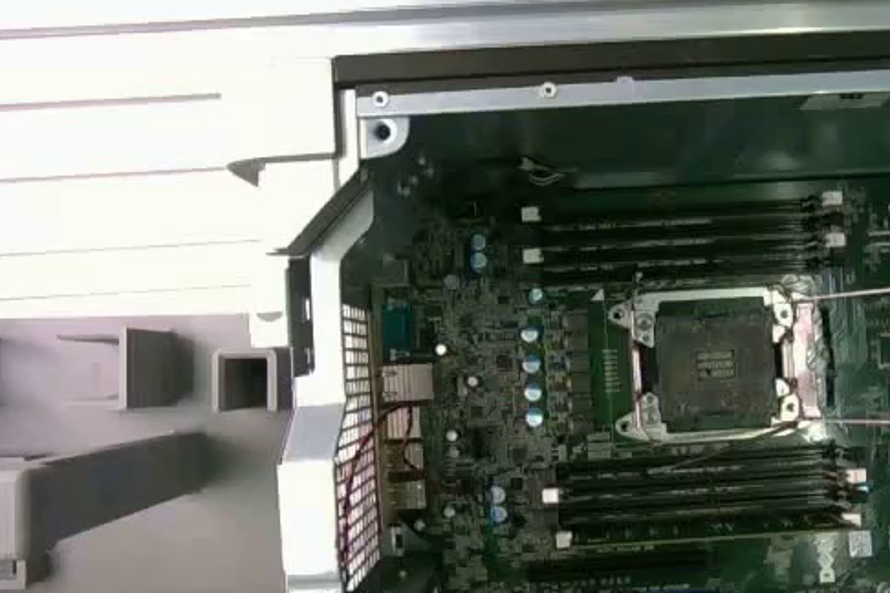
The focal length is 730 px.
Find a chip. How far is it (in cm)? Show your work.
Pixel: (715, 343)
Edge pixels: (712, 300), (719, 430)
Size in pixels = sqrt((719 - 712)^2 + (430 - 300)^2) = 130 px
Physical size: about 6.5 cm
Distance from the camera = focal length * physical size / size in pixels = 730 * 6.5 / 130 = 36.5 cm
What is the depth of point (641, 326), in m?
0.360
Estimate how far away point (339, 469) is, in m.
0.218
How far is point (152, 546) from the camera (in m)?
0.368
